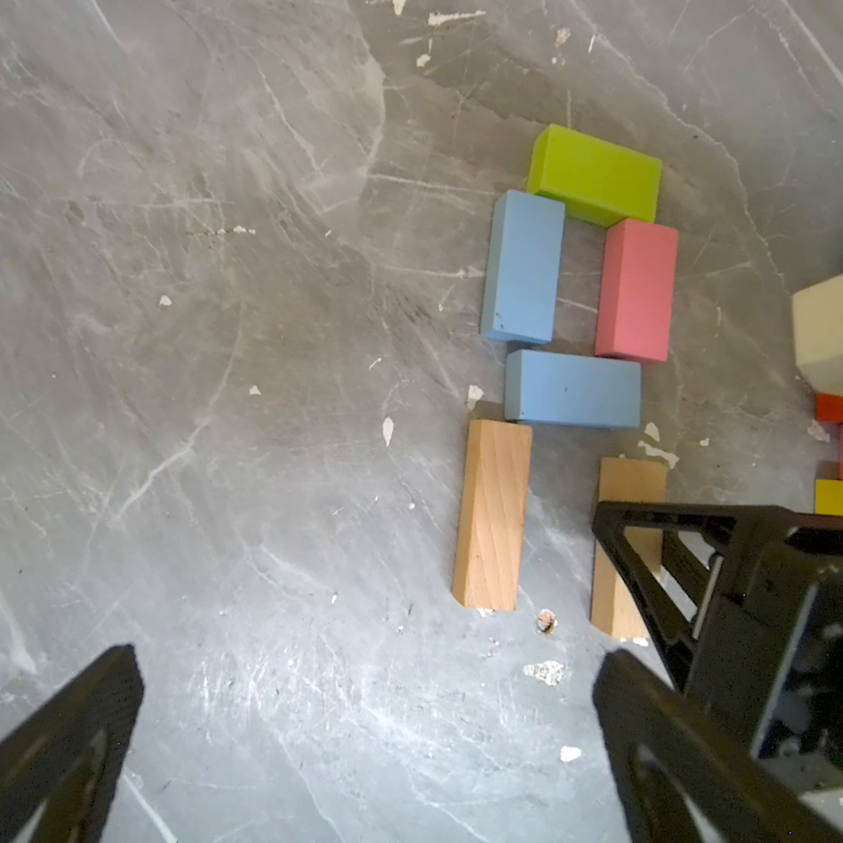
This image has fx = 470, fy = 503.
If the camera rolled a half turn around its lens axis, which side of the image would the pink block near (635, 290) be on, left or right?
A) left
B) right
A
In standard image pixel coordinates, would the check x(the pink block near (635, 290)) < x(the tan block near (491, 515)) pass?
A) no
B) yes
A
